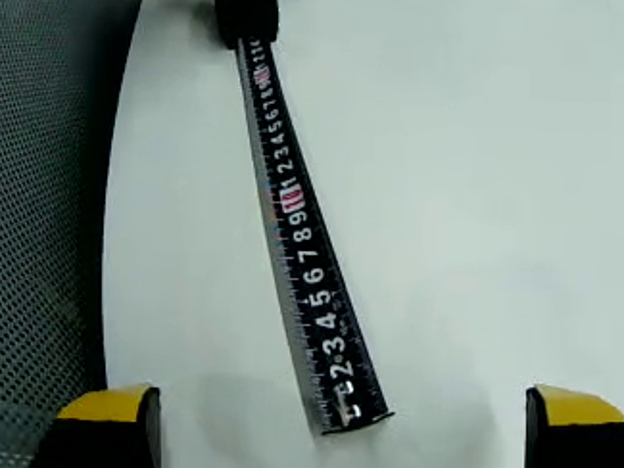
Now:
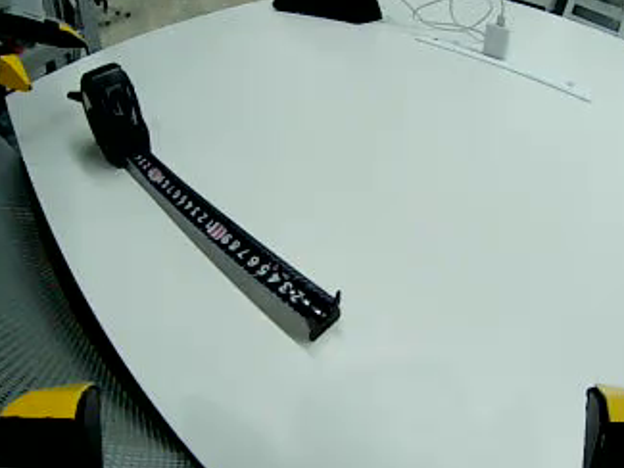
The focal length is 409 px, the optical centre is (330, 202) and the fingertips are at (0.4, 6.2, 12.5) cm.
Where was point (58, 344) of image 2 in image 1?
[39, 259]
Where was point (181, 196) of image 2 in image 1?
[275, 120]
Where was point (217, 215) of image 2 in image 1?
[307, 169]
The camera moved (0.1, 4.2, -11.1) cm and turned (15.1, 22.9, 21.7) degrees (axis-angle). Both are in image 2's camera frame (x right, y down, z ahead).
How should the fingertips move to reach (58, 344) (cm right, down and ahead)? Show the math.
In image 1: (39, 259)
Lens distortion: large, but it has little effect on this depth
With the camera's turn undone = (39, 259) rotated by (-15.1, -22.9, -21.7) degrees = (-307, 683)
Parallax in x = -307 - 58 = -365 px
Pixels from centre = -307 - 330 = -637 px
Depth = (focal length · move right - pixels from centre · move ahead) / parallax = (409 · 0.1 - (-637) · (-11.1)) / (-365) = (40.9 - 7070.7) / (-365) = -7029.8 / (-365) = 19.3 cm
Right of the camera ≈ -16.2 cm
Down from the camera ≈ 8.4 cm
From the fingertips = (right, down, depth) - fingertips = (-16.2, 8.4, 19.3) - (0.4, 6.2, 12.5) = (-16.6, 2.2, 6.8) cm
Is that point where the fingertips would close? no
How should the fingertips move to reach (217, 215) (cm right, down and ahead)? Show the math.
In image 1: (307, 169)
Lens distortion: small
With the camera's turn undone = (307, 169) rotated by (-15.1, -22.9, -21.7) degrees = (140, 326)
Parallax in y = 326 - 215 = 111 px
Pixels from centre = 326 - 202 = 124 px
Depth = (focal length · move down - pixels from centre · move ahead) / parallax = (409 · 4.2 - 124 · (-11.1)) / 111 = (1717.8 - (-1376.4)) / 111 = 3094.2 / 111 = 27.9 cm
Right of the camera ≈ -7.9 cm
Down from the camera ≈ 0.9 cm
From the fingertips = (right, down, depth) - fingertips = (-7.9, 0.9, 27.9) - (0.4, 6.2, 12.5) = (-8.3, -5.3, 15.4) cm
Is that point where the fingertips would close? no
